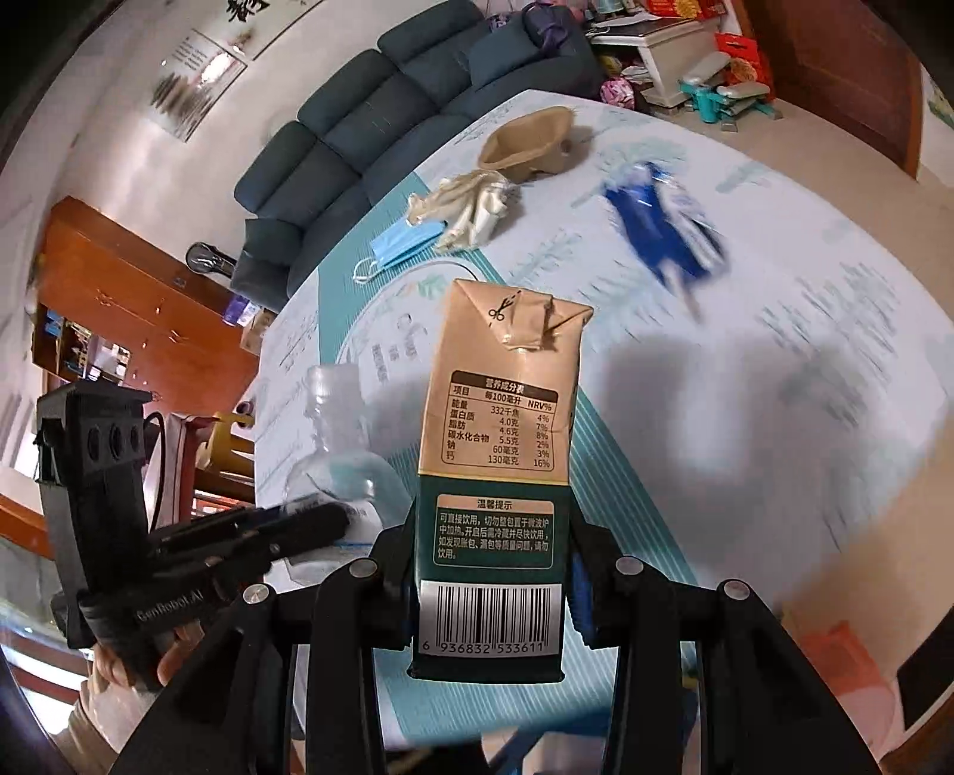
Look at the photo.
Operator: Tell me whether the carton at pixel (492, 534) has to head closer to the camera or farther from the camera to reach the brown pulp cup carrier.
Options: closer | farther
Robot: farther
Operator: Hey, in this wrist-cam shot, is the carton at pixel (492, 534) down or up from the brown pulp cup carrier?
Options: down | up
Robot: down
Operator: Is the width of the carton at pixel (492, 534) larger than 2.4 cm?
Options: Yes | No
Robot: Yes
